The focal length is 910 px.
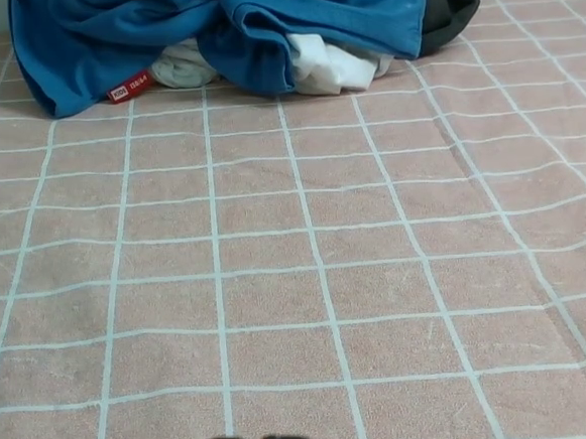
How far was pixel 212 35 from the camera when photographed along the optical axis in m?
0.60

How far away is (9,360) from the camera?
37.5cm

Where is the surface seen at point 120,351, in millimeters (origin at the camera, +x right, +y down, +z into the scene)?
(-73, 56, 380)

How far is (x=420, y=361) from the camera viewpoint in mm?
370

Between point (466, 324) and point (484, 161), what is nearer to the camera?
point (466, 324)

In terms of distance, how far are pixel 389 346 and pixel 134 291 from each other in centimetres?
12.1

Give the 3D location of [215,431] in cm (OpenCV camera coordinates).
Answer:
(-2.9, 8.0, 33.7)

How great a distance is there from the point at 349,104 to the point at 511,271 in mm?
206

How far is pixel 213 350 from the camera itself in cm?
37.9

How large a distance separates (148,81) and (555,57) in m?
0.28

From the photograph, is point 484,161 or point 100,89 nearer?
point 484,161

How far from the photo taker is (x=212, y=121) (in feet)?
1.90

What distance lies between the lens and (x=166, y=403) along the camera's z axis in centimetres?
35.1

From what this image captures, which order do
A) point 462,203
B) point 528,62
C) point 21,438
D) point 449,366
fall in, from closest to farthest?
point 21,438 < point 449,366 < point 462,203 < point 528,62

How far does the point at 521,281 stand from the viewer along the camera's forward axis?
419 millimetres

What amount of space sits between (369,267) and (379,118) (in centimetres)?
17.0

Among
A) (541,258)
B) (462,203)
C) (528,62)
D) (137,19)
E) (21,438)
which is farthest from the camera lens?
(528,62)

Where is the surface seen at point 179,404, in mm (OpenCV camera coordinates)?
(-44, 72, 350)

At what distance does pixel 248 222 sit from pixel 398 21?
0.713 feet

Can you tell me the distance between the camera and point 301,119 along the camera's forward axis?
0.58m

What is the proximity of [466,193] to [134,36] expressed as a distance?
0.783ft

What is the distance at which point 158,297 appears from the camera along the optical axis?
0.41 meters

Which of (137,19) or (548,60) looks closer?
(137,19)
